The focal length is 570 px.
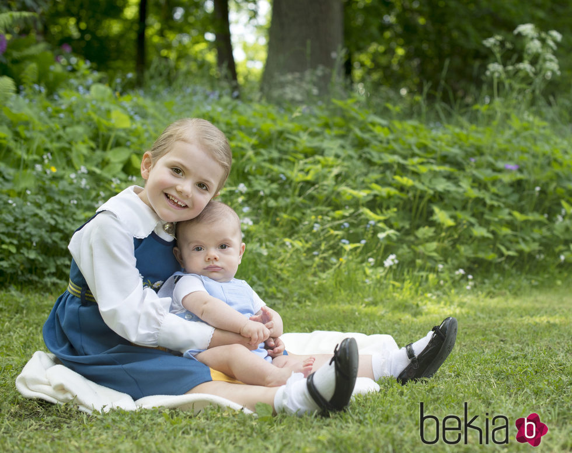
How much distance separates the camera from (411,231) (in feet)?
17.6

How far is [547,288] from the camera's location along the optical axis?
201 inches

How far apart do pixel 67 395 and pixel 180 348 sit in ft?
1.53

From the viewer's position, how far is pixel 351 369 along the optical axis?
6.31ft

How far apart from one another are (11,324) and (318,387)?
7.76 ft

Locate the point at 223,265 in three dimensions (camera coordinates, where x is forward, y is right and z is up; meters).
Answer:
(2.49, -0.27, -0.17)

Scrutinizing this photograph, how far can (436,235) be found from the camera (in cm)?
530

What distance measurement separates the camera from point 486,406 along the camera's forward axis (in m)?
2.05

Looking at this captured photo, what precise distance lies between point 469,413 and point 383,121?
4.45 meters

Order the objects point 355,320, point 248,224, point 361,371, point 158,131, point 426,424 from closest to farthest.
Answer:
1. point 426,424
2. point 361,371
3. point 355,320
4. point 248,224
5. point 158,131

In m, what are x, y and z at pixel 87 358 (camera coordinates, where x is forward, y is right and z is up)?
(2.34, -0.82, -0.54)

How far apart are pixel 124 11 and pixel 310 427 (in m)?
16.0

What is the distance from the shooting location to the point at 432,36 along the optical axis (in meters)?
13.0

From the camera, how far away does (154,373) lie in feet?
7.38

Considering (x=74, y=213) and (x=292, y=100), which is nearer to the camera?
(x=74, y=213)

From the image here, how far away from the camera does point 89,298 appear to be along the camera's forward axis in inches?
94.0

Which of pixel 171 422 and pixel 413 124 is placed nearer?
pixel 171 422

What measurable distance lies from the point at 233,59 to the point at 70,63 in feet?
11.3

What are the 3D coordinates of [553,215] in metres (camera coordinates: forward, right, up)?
(5.87, 2.77, 0.12)

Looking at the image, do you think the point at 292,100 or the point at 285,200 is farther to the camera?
the point at 292,100

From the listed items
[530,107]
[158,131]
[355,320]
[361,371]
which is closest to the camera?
[361,371]

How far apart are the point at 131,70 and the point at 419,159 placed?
11520mm

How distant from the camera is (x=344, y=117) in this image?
636cm
